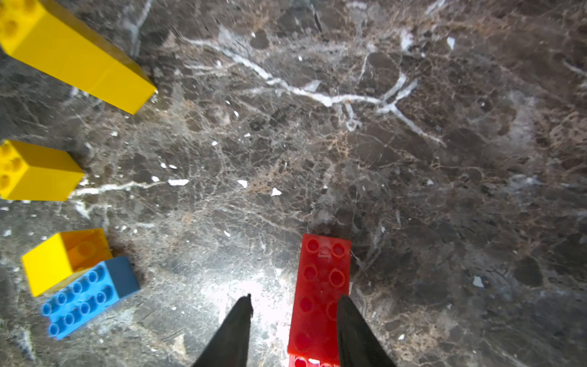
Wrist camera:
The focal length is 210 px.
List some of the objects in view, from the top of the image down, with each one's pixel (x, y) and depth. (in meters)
yellow toy brick: [60, 260]; 0.152 m
red toy brick: [323, 276]; 0.119 m
blue toy brick: [112, 280]; 0.159 m

